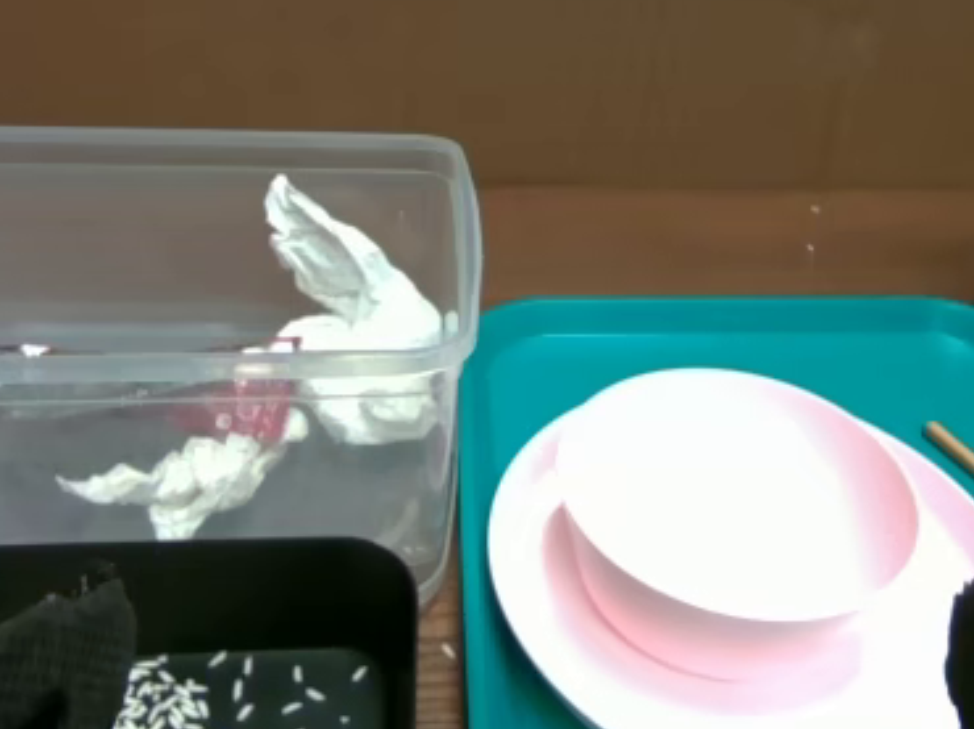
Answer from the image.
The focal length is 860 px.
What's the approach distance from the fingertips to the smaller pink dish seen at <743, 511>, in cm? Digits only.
17.0
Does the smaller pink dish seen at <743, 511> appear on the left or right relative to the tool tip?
right
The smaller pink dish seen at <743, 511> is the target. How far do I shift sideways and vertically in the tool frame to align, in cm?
7.1 right, then 12.6 down
